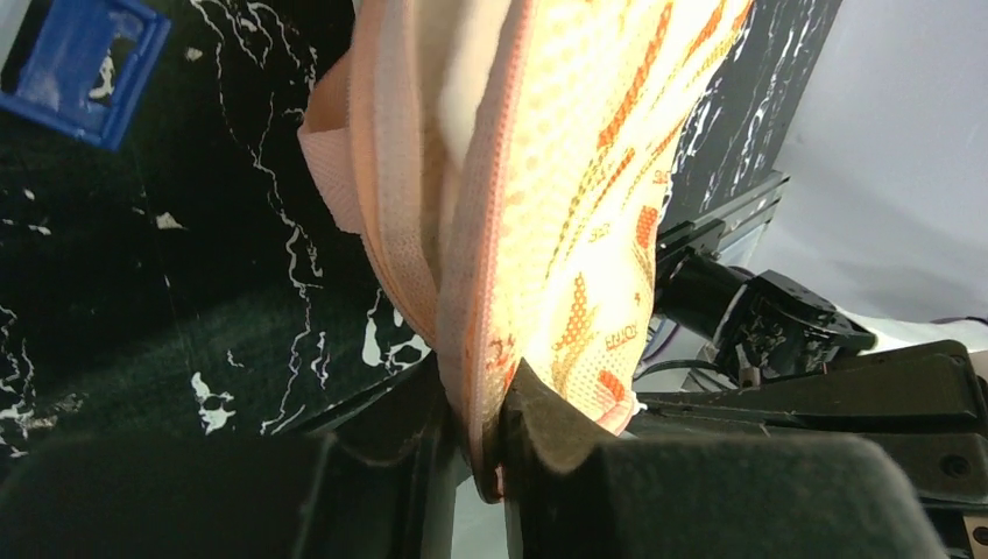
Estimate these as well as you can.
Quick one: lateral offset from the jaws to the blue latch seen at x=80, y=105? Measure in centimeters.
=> Left by 6.8 centimeters.
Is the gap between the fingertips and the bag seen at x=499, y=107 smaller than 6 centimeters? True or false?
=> False.
